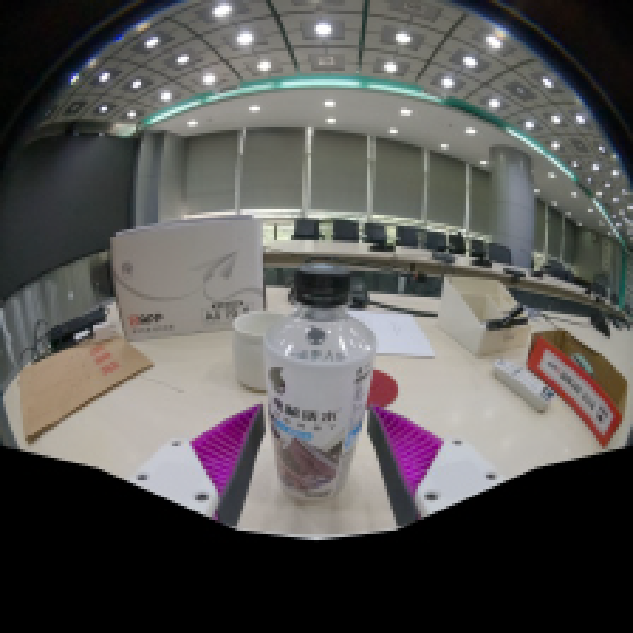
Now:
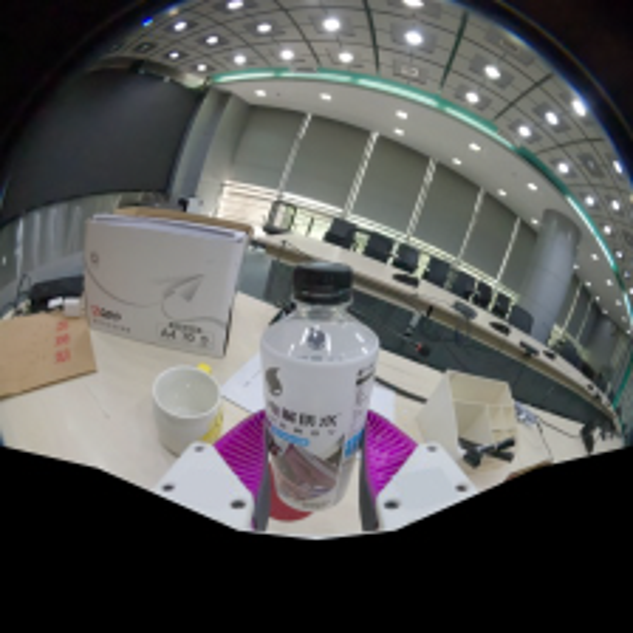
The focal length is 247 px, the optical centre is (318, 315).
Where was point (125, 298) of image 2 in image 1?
[166, 294]
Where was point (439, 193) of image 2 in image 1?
[386, 165]
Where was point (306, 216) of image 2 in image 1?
[269, 225]
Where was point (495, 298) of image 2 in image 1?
[470, 245]
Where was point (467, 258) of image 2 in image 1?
[431, 217]
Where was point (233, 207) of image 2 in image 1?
hidden
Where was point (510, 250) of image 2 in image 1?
[468, 196]
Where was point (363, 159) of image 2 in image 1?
[305, 156]
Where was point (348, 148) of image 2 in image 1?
[289, 150]
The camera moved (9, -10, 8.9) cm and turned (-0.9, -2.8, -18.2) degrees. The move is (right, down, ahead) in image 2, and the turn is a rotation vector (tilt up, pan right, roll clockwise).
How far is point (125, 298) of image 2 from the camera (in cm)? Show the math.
Match in image 1: (166, 294)
Lens distortion: too large to triangulate
Estimated depth ≈ 32.6 cm
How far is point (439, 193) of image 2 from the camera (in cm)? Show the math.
Match in image 1: (386, 165)
Lens distortion: too large to triangulate
Estimated depth ≈ 430.2 cm
